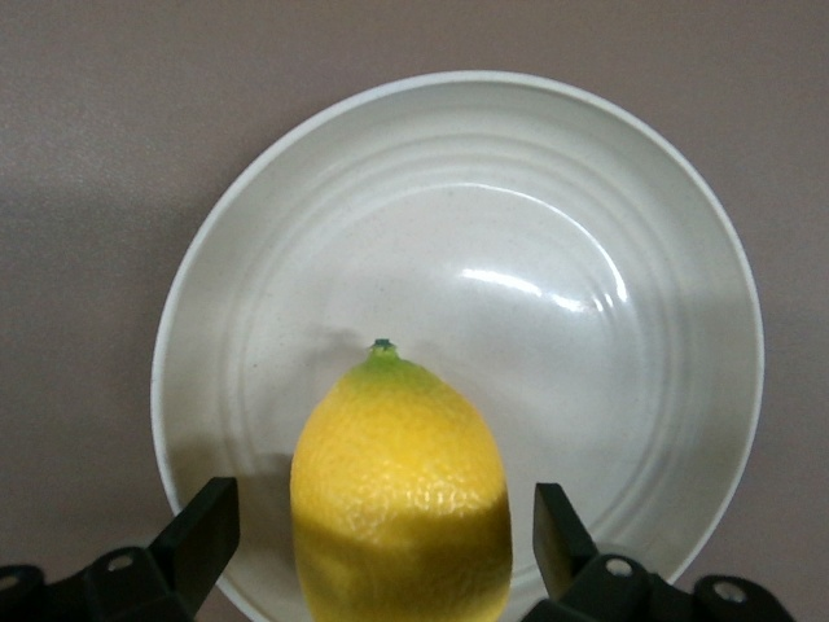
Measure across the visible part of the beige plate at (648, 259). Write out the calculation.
Actual size ≈ 19.1 cm
Edge pixels: (156, 346), (762, 346)
Size in the image = 762 − 156 = 606 px
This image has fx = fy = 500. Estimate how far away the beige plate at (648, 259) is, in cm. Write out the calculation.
Distance = focal length × actual size / size in the image = 500 × 19.1 / 606 = 15.8 cm
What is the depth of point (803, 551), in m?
0.217
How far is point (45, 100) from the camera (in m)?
0.148
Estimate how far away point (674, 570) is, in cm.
17.6
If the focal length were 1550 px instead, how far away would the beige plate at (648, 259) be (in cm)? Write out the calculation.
Distance = focal length × actual size / size in the image = 1550 × 19.1 / 606 = 48.9 cm
